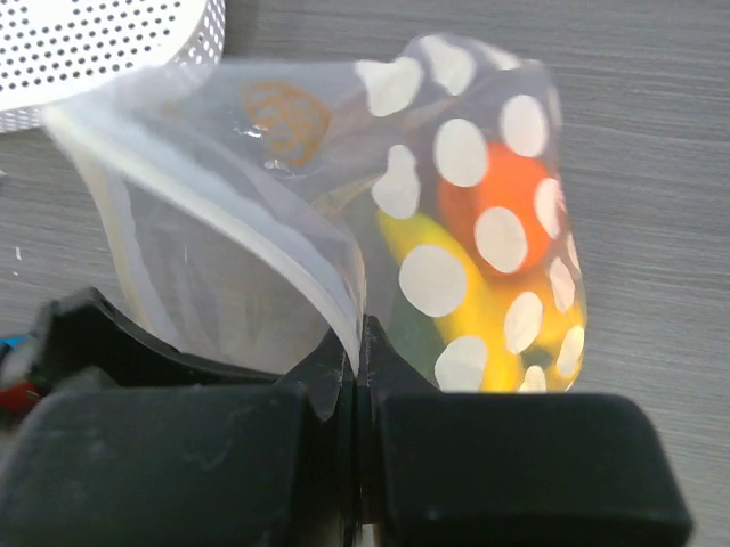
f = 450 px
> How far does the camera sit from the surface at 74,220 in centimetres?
37.7
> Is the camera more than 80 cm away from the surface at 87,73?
Nope
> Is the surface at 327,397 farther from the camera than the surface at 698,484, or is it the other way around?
surface at 698,484
